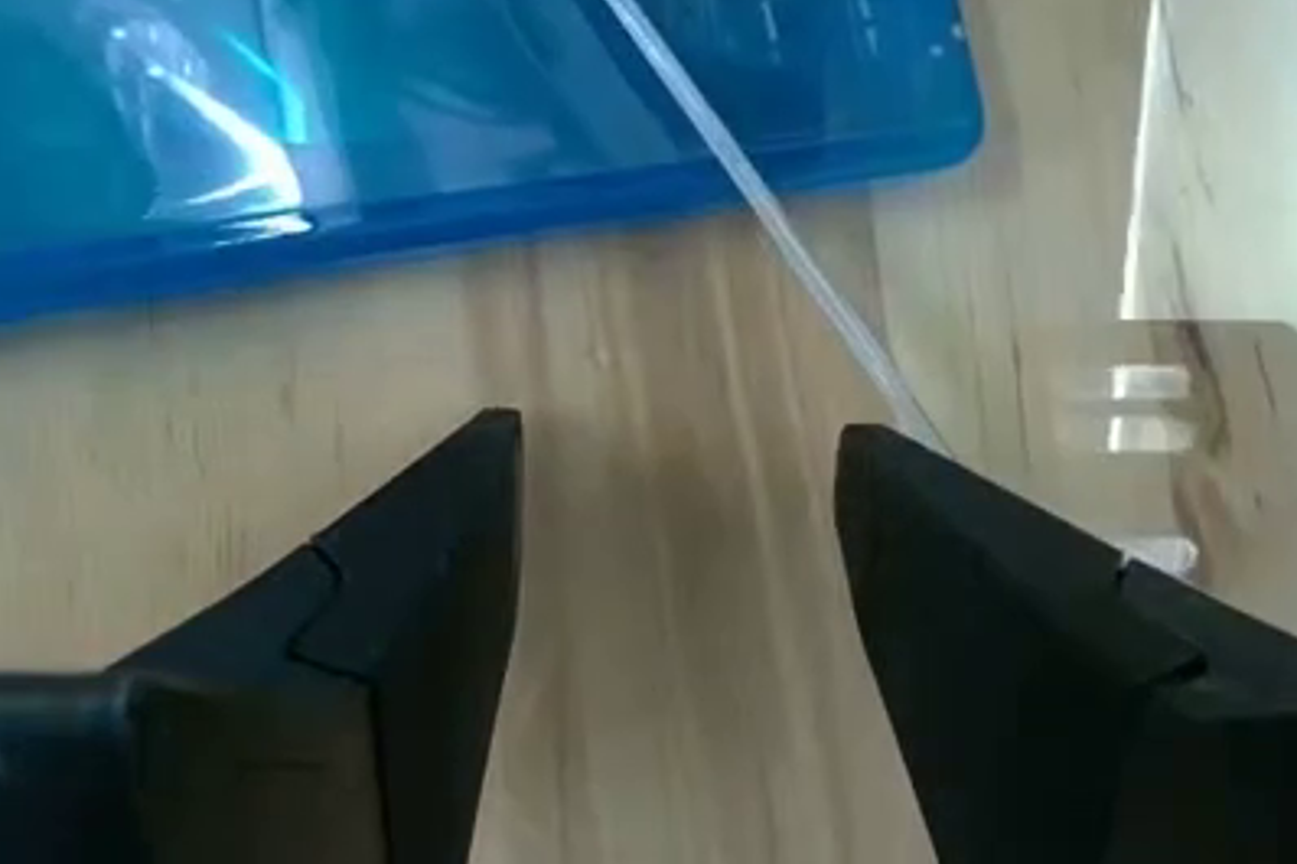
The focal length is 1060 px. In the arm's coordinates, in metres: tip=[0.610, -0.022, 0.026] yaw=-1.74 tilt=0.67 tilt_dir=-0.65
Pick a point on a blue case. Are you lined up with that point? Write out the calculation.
Blue case: pixel (83, 14)
Spot straight below the gripper: (705, 474)
Error right in the image: about -0.063 m
Error up in the image: about 0.040 m
Image right, in the arm's axes = (cos(yaw), sin(yaw)) = (cos(-1.74), sin(-1.74)) = (-0.168, -0.986)
Image up, in the arm's axes = (-sin(yaw), cos(yaw)) = (0.986, -0.168)
Move = error right * image right + error up * image up = -0.063 * (-0.168, -0.986) + 0.040 * (0.986, -0.168) = (0.050, 0.055) m
Target = tip + move = (0.610, -0.022) + (0.050, 0.055) = (0.660, 0.033) m
Distance to move = sqrt(0.050^2 + 0.055^2) = 0.074 m
Lined up (within 0.02 m)? 0.074 >= 0.02, so no
